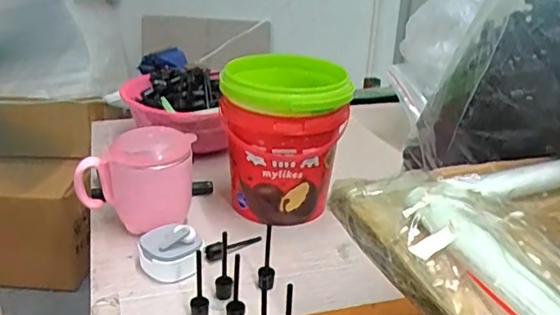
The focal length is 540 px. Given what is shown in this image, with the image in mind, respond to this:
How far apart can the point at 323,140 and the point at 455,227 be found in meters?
0.252

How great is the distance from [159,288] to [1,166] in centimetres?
117.8

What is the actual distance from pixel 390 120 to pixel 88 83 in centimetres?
97.4

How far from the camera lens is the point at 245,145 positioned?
0.542m

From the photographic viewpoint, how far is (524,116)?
1.418 ft

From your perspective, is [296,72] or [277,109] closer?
[277,109]

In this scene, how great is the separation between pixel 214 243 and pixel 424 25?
0.404 m

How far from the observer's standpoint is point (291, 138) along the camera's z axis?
1.719 feet

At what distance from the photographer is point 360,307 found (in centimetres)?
46.2

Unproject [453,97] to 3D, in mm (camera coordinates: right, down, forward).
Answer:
(151, -52, 473)

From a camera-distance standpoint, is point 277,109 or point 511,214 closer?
point 511,214

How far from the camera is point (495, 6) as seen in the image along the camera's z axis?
483 mm

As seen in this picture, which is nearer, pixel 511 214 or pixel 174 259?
pixel 511 214

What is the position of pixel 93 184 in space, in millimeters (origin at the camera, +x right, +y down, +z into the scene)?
(-224, 33, 656)

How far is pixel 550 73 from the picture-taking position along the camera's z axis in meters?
0.418

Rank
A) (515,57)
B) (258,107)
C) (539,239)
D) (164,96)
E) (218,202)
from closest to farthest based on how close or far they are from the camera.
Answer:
(539,239) < (515,57) < (258,107) < (218,202) < (164,96)

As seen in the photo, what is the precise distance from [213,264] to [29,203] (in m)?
1.133

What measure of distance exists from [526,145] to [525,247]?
0.169m

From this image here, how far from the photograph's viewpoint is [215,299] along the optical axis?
18.39 inches

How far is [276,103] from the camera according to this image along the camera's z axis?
531 millimetres

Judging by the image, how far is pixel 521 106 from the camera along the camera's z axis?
0.431 meters

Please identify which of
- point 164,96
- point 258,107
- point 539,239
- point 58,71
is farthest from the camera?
point 58,71

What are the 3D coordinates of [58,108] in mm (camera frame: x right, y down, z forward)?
(-450, -99, 1106)
